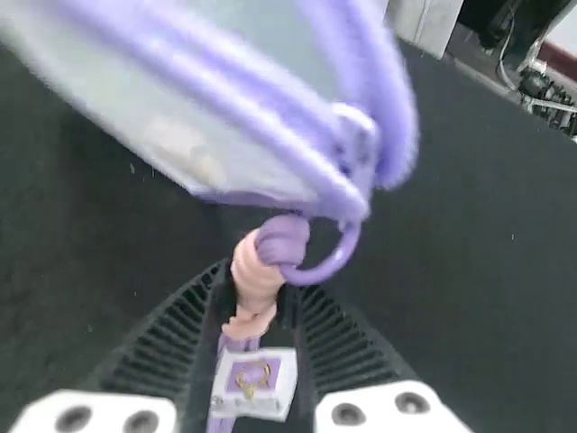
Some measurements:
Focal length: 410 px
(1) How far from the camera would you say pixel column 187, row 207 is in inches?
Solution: Around 9.8 inches.
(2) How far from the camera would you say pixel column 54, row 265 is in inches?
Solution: Around 8.8 inches.
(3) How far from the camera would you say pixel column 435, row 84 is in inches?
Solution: Around 12.2 inches.
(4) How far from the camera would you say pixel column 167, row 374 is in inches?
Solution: Around 3.4 inches.
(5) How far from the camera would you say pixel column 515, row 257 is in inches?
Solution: Around 10.3 inches.
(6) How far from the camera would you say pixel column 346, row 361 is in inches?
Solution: Around 3.5 inches.
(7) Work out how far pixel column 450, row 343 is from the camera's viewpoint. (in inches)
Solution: Around 9.2 inches.
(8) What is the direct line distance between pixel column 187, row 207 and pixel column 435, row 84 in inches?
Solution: Around 8.1 inches.
